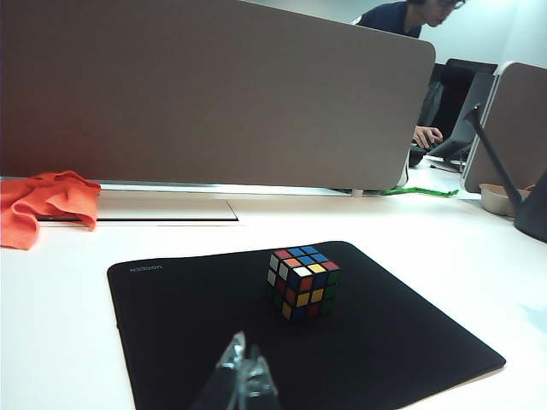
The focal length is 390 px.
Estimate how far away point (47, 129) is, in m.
0.620
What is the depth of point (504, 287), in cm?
57.5
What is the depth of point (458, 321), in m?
0.471
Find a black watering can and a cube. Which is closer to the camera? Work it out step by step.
Black watering can: at (531, 221), depth ≈ 81.9 cm
Cube: at (302, 277), depth ≈ 40.2 cm
Compare the depths: 40.2 < 81.9
Answer: cube
